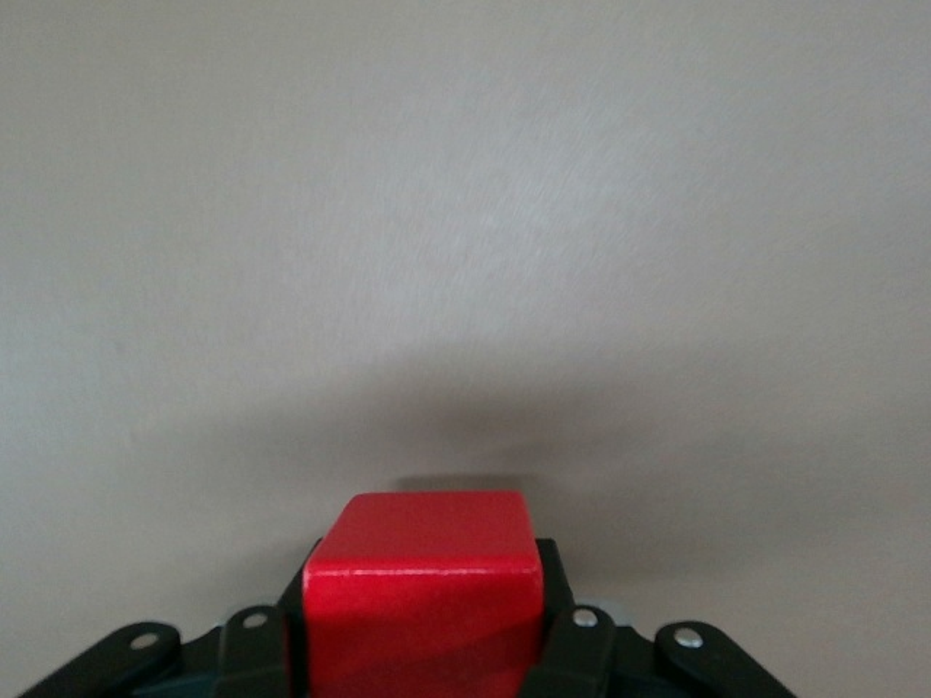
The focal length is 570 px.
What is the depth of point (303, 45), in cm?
18.4
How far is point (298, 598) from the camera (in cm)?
12.5
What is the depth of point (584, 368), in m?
0.188
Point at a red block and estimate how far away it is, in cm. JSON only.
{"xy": [425, 580], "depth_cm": 11.1}
